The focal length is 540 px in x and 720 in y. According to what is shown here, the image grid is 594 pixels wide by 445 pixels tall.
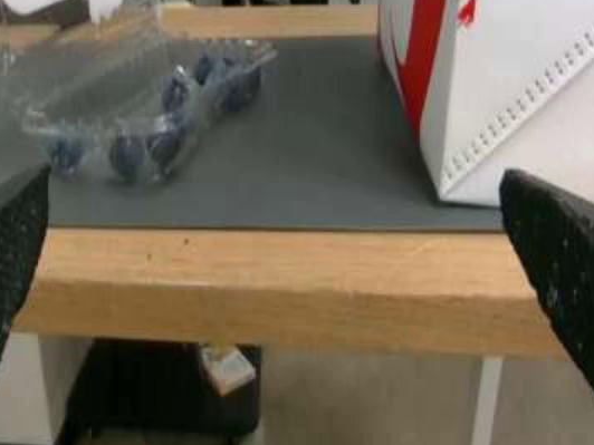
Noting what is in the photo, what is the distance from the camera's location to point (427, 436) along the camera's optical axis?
1.291m

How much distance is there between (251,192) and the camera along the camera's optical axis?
286mm

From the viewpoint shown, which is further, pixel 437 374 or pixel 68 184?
pixel 437 374

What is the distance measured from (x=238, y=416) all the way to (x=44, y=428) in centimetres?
41.1

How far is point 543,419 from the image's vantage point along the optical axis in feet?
4.394

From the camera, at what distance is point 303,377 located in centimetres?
141.3

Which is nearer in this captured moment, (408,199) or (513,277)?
(513,277)

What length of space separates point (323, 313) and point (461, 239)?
0.072 meters

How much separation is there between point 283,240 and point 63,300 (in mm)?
98

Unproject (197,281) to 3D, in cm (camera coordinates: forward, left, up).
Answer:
(22.1, 4.1, -1.8)

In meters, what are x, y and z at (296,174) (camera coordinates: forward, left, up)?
(0.306, 0.002, 0.020)

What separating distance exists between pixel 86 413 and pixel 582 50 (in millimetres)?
1179

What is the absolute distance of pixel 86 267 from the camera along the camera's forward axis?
22.6cm

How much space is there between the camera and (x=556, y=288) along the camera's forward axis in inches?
4.24

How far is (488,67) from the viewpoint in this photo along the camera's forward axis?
0.251m

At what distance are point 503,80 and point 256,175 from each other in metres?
0.129

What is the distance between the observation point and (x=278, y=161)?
32.1cm

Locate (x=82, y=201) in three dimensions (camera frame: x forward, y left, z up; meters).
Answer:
(0.274, 0.113, 0.008)

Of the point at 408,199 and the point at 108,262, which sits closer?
the point at 108,262

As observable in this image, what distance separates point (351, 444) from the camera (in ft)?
4.141

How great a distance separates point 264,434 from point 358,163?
102.1 cm

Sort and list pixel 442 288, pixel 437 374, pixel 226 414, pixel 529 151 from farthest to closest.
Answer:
pixel 437 374, pixel 226 414, pixel 529 151, pixel 442 288

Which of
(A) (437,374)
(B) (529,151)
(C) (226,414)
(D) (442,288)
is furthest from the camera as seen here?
(A) (437,374)
